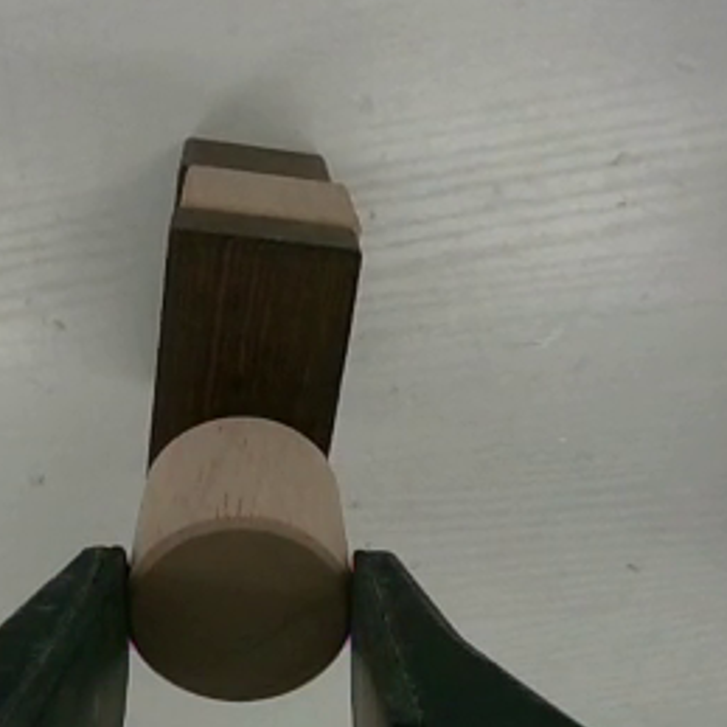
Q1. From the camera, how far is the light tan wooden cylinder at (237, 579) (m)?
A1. ~0.137 metres

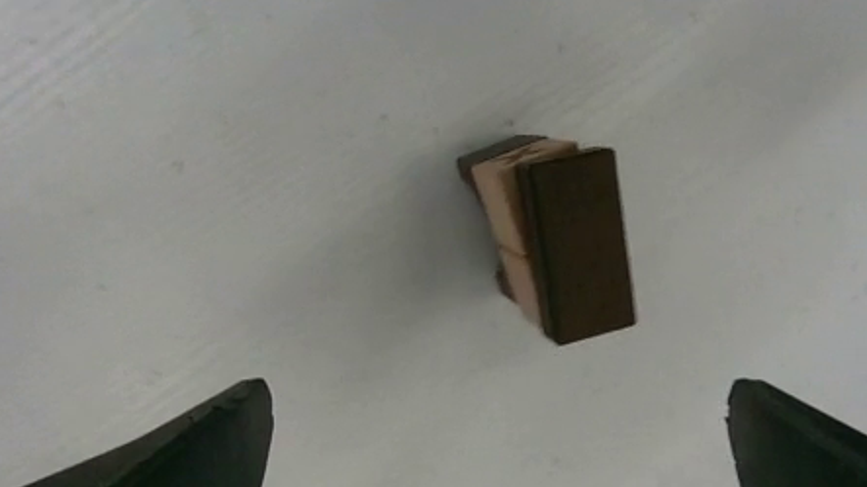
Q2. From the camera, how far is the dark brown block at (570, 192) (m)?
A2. ~0.238 metres

